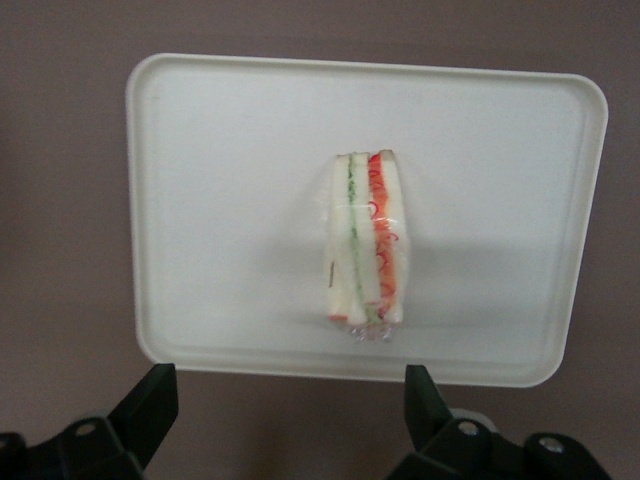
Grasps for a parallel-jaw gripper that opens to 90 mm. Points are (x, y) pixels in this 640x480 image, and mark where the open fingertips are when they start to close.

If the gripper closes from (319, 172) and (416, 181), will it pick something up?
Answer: No

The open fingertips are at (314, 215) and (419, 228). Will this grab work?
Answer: Yes

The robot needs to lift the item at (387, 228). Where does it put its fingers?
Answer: [[313, 235], [417, 239]]

